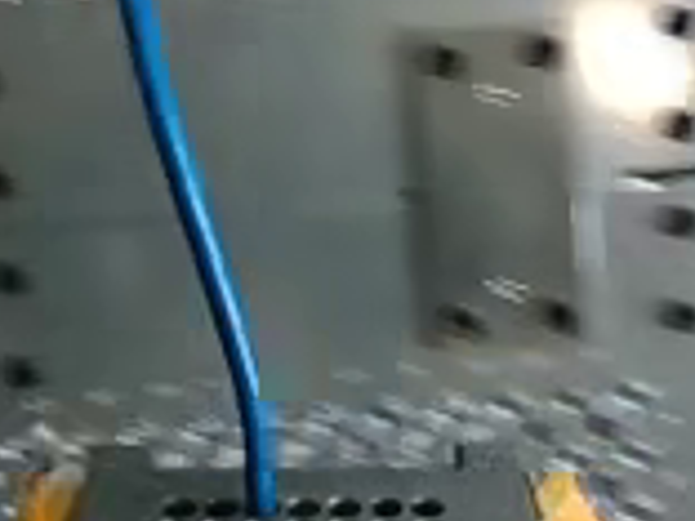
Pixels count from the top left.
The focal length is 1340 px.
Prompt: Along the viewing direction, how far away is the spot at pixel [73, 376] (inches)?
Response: 16.4 in

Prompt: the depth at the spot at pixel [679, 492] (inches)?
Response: 17.5 in

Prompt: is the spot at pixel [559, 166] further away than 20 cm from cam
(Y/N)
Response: Y

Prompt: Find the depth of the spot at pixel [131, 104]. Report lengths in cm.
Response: 40.4 cm

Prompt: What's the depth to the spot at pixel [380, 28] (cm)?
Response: 40.8 cm

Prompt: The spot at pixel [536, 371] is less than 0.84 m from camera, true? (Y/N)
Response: Y

